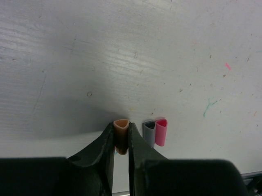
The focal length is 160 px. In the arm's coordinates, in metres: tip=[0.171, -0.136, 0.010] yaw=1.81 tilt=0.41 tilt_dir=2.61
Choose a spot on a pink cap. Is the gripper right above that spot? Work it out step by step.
Pink cap: pixel (160, 131)
Going straight down, the gripper lands at: (123, 122)
Gap right in the image ≈ 0.036 m
Gap up in the image ≈ -0.015 m
Image right, in the arm's axes = (cos(yaw), sin(yaw)) = (cos(1.81), sin(1.81)) = (-0.237, 0.972)
Image up, in the arm's axes = (-sin(yaw), cos(yaw)) = (-0.972, -0.237)
Move = gap right × image right + gap up × image up = 0.036 × (-0.237, 0.972) + (-0.015) × (-0.972, -0.237) = (0.006, 0.039) m
Goal = tip + move = (0.171, -0.136) + (0.006, 0.039) = (0.177, -0.097) m
Distance to move = √(0.006² + 0.039²) = 0.039 m
Lined up (within 0.02 m)? 0.039 ≥ 0.02, so no
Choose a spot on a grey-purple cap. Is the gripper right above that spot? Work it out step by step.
Grey-purple cap: pixel (149, 132)
Going straight down, the gripper lands at: (123, 122)
Gap right in the image ≈ 0.025 m
Gap up in the image ≈ -0.013 m
Image right, in the arm's axes = (cos(yaw), sin(yaw)) = (cos(1.81), sin(1.81)) = (-0.237, 0.972)
Image up, in the arm's axes = (-sin(yaw), cos(yaw)) = (-0.972, -0.237)
Move = gap right × image right + gap up × image up = 0.025 × (-0.237, 0.972) + (-0.013) × (-0.972, -0.237) = (0.007, 0.027) m
Goal = tip + move = (0.171, -0.136) + (0.007, 0.027) = (0.178, -0.109) m
Distance to move = √(0.007² + 0.027²) = 0.028 m
Lined up (within 0.02 m)? 0.028 ≥ 0.02, so no
